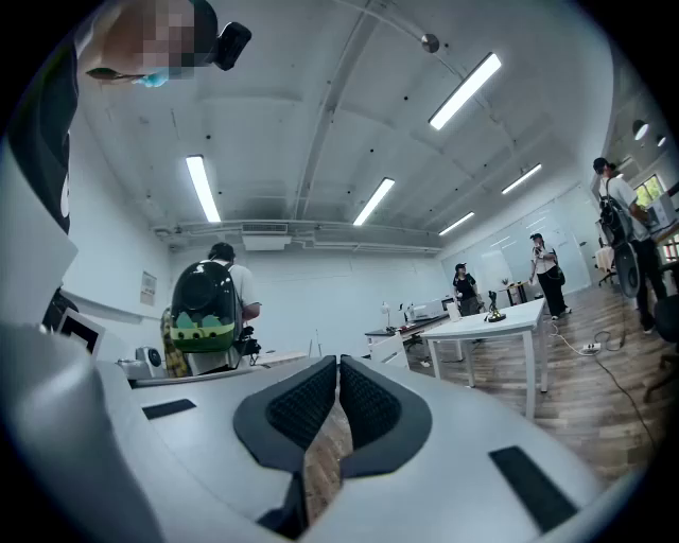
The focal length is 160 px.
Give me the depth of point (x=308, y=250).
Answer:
About 3.99 meters
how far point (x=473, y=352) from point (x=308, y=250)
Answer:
About 4.05 meters
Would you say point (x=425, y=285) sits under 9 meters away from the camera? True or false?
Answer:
True
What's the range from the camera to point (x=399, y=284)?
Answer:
About 4.72 meters
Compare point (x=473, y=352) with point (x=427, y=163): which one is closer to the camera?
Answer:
Point (x=473, y=352)
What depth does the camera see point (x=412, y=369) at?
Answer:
About 2.23 meters
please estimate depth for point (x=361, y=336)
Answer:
About 3.75 meters
